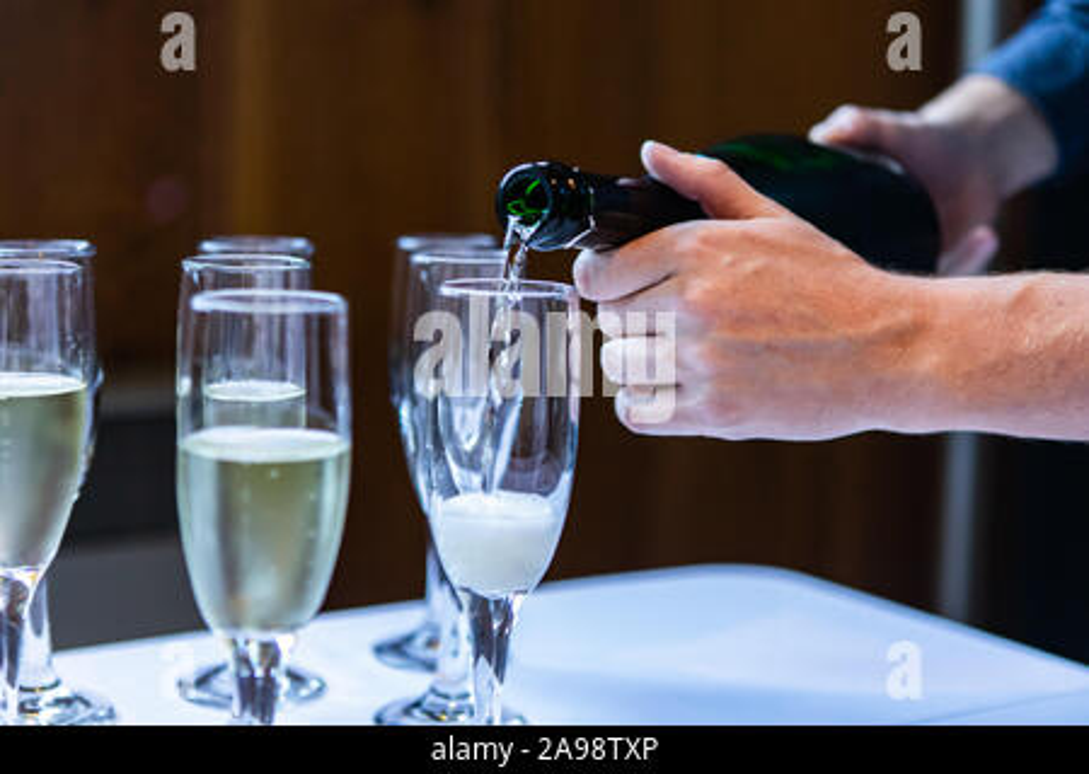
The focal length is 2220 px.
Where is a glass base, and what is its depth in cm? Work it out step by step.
Position in the image: (436, 712)
Opposite edges: (378, 712), (523, 717)
Span in the image = sqrt((523 - 378)^2 + (717 - 712)^2) = 145 px
True span: about 5.8 cm
Distance from the camera = focal length * true span / span in the image = 2220 * 5.8 / 145 = 88.8 cm
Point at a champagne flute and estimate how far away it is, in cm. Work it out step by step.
Position in the image: (415, 436)
Opposite edges: (429, 252), (439, 721)
Span in the image = sqrt((439 - 429)^2 + (721 - 252)^2) = 469 px
True span: about 19.2 cm
Distance from the camera = focal length * true span / span in the image = 2220 * 19.2 / 469 = 90.9 cm
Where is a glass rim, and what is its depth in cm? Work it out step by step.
Position in the image: (269, 303)
Opposite edges: (189, 301), (347, 303)
Span in the image = sqrt((347 - 189)^2 + (303 - 301)^2) = 158 px
True span: about 5.0 cm
Distance from the camera = focal length * true span / span in the image = 2220 * 5.0 / 158 = 70.3 cm
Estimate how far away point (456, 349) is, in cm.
78.1
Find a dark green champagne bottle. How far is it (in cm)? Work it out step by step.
Position in the image: (768, 165)
Opposite edges: (497, 199), (932, 204)
Span in the image = sqrt((932 - 497)^2 + (204 - 199)^2) = 435 px
True span: about 19.8 cm
Distance from the camera = focal length * true span / span in the image = 2220 * 19.8 / 435 = 101.0 cm
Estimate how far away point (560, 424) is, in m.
0.767
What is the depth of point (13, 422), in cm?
77.1
